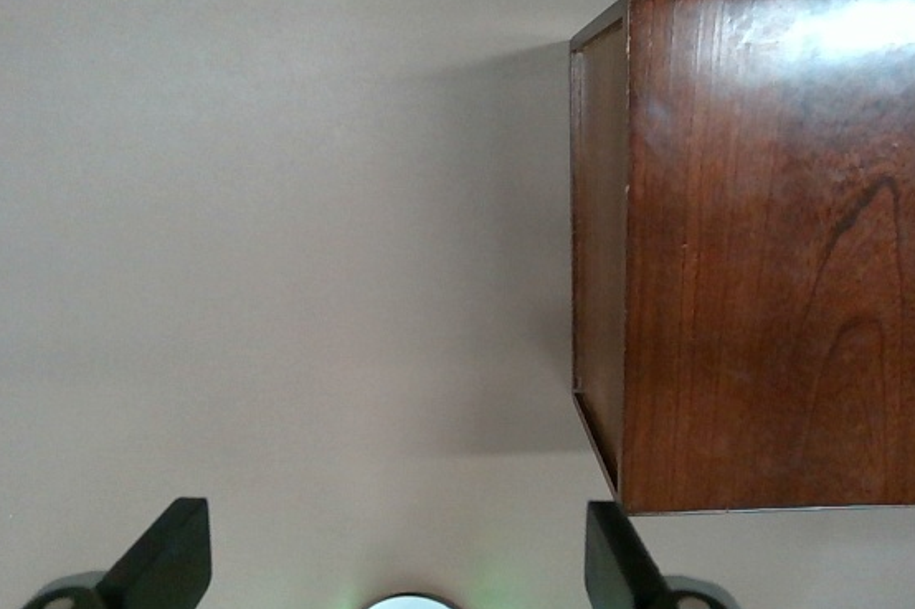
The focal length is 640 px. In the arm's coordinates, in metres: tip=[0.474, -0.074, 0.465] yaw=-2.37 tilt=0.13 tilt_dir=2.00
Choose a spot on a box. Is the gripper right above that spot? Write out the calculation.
Box: pixel (778, 235)
Going straight down, the gripper lands at: (448, 254)
Gap right in the image ≈ 0.214 m
Gap up in the image ≈ 0.043 m
Image right, in the arm's axes = (cos(yaw), sin(yaw)) = (cos(-2.37), sin(-2.37)) = (-0.717, -0.697)
Image up, in the arm's axes = (-sin(yaw), cos(yaw)) = (0.697, -0.717)
Move = gap right × image right + gap up × image up = 0.214 × (-0.717, -0.697) + 0.043 × (0.697, -0.717) = (-0.123, -0.180) m
Target = tip + move = (0.474, -0.074) + (-0.123, -0.180) = (0.351, -0.254) m
Distance to move = √((-0.123)² + (-0.180)²) = 0.218 m
Lined up (within 0.02 m)? 0.218 ≥ 0.02, so no
